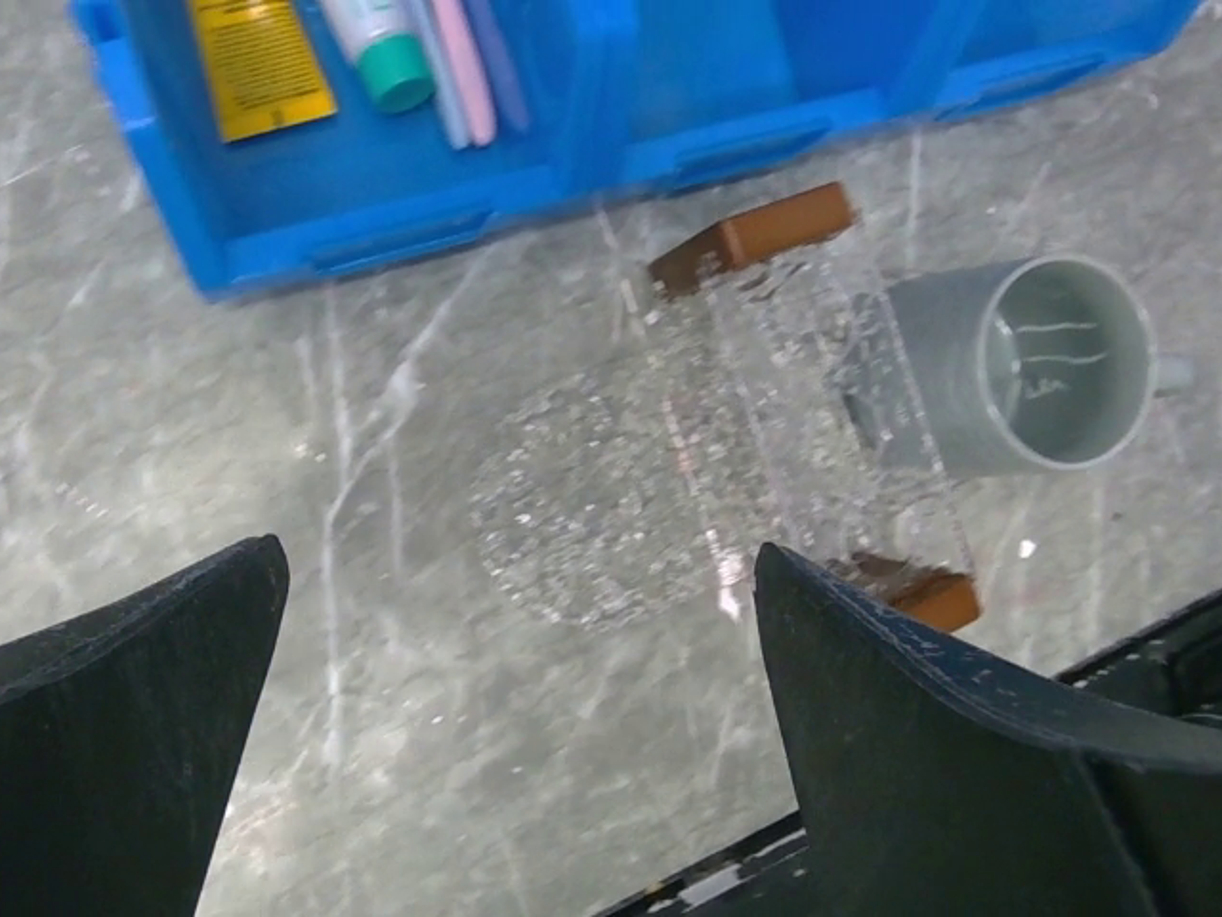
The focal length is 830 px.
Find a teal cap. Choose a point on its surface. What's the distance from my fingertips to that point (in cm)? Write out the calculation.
Where the fingertips would meet: pixel (515, 561), depth ≈ 14.9 cm
Teal cap: pixel (398, 77), depth ≈ 32.7 cm
Forward = object depth − fingertip depth = 32.7 − 14.9 = 17.8 cm
Right of the fingertips ≈ -5.4 cm
Down from the fingertips ≈ -17.1 cm
Distance = √(forward² + right² + down²) = √(17.8² + (-5.4)² + (-17.1)²) = 25.3 cm
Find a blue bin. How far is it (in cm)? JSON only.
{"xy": [684, 90], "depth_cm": 38.9}
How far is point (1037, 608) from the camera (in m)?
0.45
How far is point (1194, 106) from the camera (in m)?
0.47
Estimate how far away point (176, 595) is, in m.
0.11
